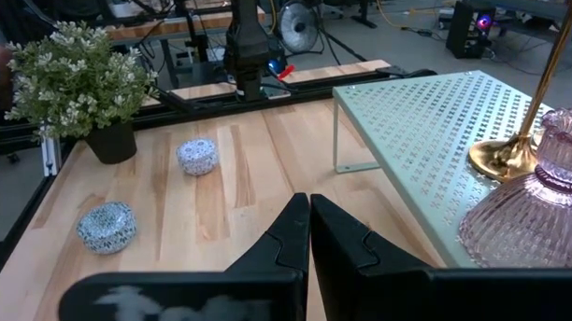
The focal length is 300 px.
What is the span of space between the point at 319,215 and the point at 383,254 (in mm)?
26

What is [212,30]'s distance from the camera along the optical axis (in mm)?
1527

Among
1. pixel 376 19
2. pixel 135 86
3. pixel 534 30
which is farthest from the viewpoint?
pixel 376 19

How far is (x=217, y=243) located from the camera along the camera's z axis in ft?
1.245

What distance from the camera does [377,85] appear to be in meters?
0.404

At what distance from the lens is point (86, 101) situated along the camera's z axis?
0.414 metres

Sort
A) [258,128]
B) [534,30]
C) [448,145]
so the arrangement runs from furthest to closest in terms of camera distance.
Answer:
[534,30], [258,128], [448,145]

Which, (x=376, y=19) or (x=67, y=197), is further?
(x=376, y=19)

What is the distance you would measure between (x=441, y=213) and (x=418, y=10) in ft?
16.872

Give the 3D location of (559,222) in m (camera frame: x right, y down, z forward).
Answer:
(0.144, 0.033, 0.159)

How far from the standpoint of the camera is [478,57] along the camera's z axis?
10.129 feet

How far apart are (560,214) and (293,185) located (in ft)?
1.080

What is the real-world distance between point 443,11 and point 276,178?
4226 mm

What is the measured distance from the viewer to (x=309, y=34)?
343.0cm

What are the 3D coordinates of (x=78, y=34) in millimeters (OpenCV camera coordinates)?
(-289, -176, 418)

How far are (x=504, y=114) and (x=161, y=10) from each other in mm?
1689

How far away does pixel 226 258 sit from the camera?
36.1 cm

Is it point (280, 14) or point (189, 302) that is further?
point (280, 14)

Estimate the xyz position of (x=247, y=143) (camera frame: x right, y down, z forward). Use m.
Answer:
(-0.071, -0.032, 0.560)

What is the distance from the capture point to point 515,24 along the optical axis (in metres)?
2.892

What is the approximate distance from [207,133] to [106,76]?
20.6 centimetres

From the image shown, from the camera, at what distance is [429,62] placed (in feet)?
10.002

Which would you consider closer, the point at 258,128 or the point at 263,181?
the point at 263,181
